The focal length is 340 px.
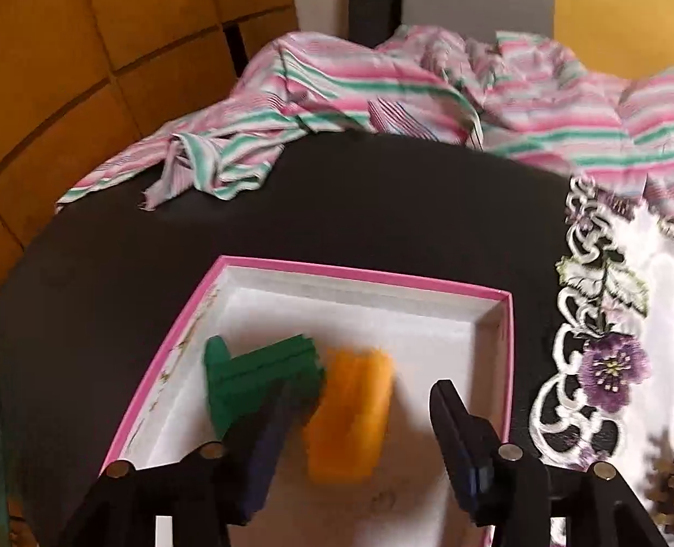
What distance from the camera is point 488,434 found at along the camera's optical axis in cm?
7.7

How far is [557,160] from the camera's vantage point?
0.348 meters

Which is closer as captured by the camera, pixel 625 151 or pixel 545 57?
pixel 625 151

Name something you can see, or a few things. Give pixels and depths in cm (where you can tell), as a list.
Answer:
- striped cloth (416, 93): 39.6 cm
- embroidered cloth (650, 310)
- pink-rimmed tray (362, 275): 18.7 cm

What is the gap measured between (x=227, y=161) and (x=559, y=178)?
33.8 centimetres

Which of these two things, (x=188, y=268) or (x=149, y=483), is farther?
(x=188, y=268)

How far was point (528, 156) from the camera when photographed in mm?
378

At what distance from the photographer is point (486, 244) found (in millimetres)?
221

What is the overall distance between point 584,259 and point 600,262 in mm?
14

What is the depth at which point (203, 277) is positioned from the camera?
0.834ft

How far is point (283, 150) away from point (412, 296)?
0.268 m

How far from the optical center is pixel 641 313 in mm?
154

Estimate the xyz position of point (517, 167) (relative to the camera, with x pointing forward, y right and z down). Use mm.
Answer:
(279, 173, -106)

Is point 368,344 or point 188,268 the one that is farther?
point 188,268

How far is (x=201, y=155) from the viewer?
0.328 m

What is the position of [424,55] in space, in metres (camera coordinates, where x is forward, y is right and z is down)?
(0.594, 0.179, -0.478)

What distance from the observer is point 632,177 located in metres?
0.321

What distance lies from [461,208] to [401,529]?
0.742ft
